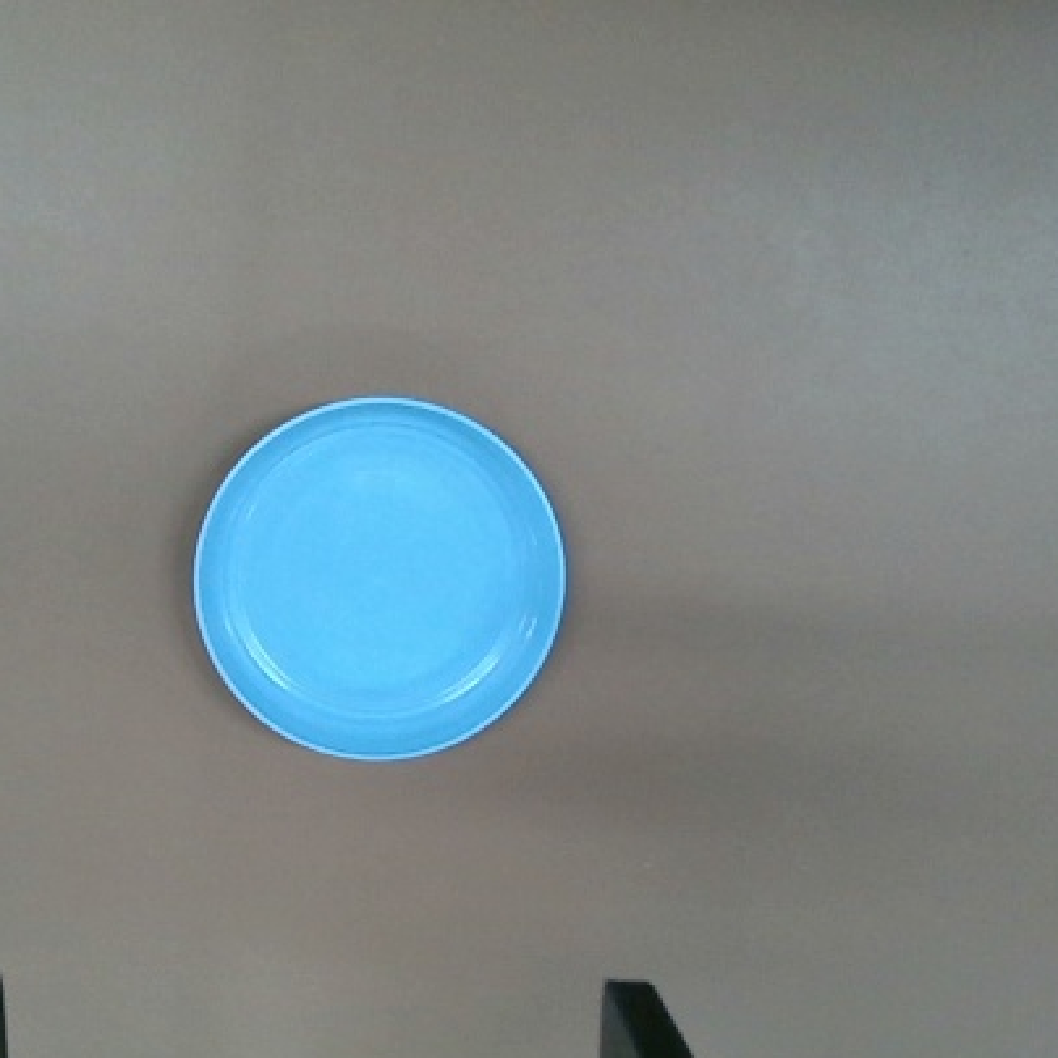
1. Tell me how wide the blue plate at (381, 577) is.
0.200 m
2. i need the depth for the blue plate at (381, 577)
0.555 m
